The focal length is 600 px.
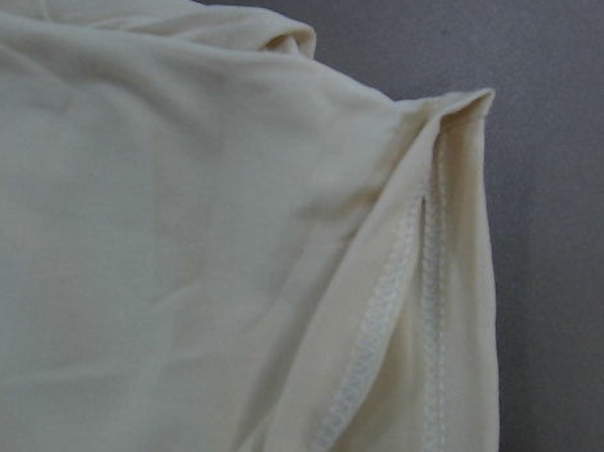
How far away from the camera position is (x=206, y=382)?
0.167 metres

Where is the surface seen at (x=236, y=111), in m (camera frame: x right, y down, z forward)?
(-0.021, -0.036, 0.190)

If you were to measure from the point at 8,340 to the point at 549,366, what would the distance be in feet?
0.516

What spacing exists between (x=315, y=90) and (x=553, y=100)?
0.078 m

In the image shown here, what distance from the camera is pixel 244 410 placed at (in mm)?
165

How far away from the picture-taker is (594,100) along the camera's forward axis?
0.665 ft

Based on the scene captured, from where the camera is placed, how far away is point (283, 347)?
0.174m

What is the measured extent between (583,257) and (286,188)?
0.094 m

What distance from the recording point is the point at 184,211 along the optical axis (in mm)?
182

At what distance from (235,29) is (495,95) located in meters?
0.086

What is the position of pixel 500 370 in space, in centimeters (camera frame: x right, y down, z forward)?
(5.8, 4.3, 18.1)

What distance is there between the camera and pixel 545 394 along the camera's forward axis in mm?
180

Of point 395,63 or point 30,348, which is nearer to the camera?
point 30,348

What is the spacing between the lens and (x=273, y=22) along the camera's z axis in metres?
0.187

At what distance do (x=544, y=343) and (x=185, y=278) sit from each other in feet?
0.357

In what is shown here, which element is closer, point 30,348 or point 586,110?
point 30,348

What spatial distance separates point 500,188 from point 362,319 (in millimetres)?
66

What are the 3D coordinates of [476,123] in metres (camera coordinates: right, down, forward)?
(0.053, -0.031, 0.187)

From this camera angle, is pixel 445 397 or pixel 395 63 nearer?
pixel 445 397

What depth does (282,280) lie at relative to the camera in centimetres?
18.0

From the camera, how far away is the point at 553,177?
0.196 metres
